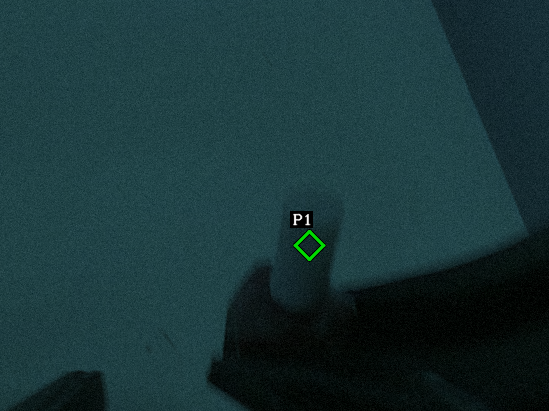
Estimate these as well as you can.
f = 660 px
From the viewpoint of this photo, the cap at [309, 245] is six inches away.
